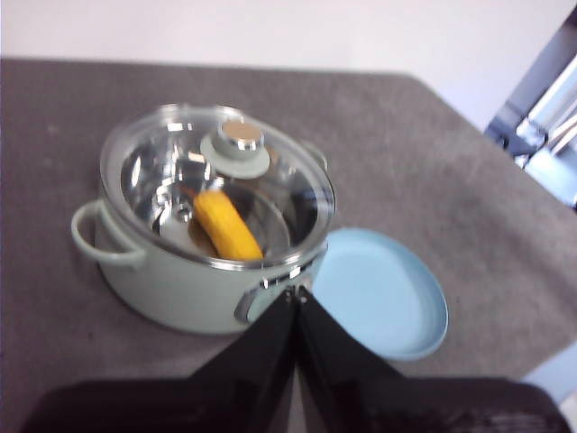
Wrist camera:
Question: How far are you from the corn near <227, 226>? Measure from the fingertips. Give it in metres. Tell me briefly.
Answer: Estimated at 0.322 metres.

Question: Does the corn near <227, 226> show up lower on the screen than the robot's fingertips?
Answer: No.

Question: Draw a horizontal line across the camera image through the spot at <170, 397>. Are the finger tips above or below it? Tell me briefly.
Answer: In the camera image, the finger tips are above the spot at <170, 397>.

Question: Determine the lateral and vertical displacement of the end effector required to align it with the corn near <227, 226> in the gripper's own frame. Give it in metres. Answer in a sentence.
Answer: It's 0.074 metres left and 0.094 metres down in the gripper's frame.

